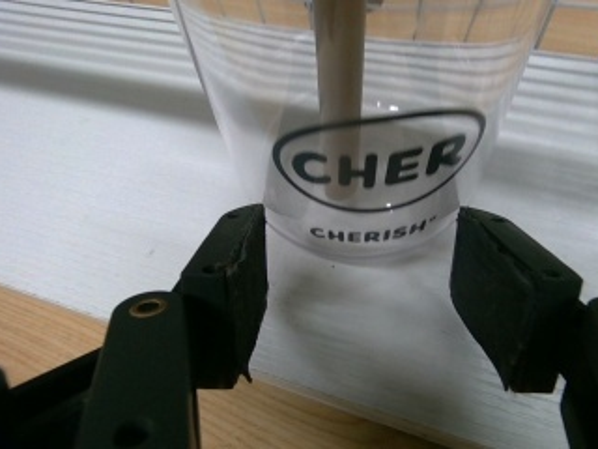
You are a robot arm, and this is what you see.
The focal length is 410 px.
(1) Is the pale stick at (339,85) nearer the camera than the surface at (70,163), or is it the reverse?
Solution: The pale stick at (339,85).
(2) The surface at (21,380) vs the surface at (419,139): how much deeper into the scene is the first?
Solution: 0.050 metres.
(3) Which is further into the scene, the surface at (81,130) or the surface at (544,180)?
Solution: The surface at (81,130).
